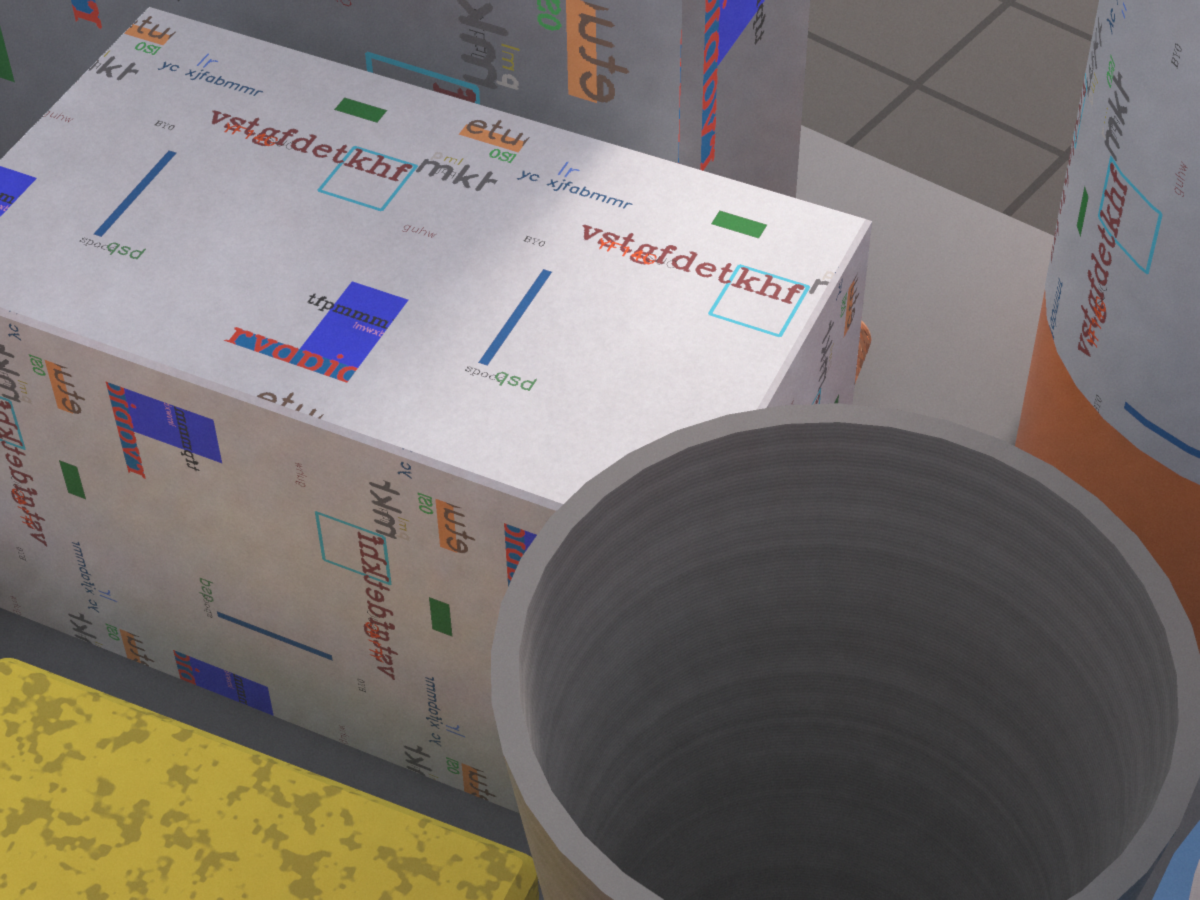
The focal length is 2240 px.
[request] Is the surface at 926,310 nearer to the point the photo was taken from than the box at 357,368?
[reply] nope
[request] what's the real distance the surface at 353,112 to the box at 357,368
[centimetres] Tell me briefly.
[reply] They're about 5.4 centimetres apart.
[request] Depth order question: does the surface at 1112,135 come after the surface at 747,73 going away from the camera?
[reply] nope
